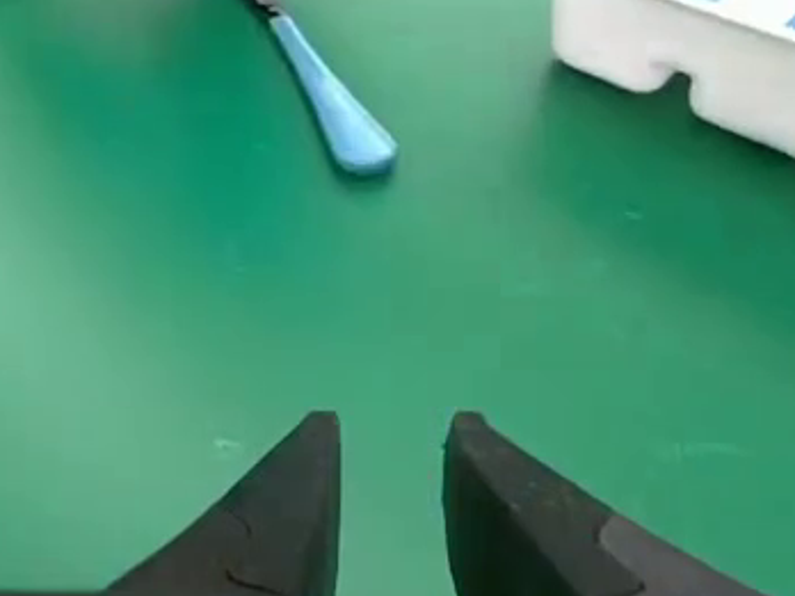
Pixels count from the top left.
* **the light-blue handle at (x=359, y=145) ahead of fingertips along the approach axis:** 0.17 m
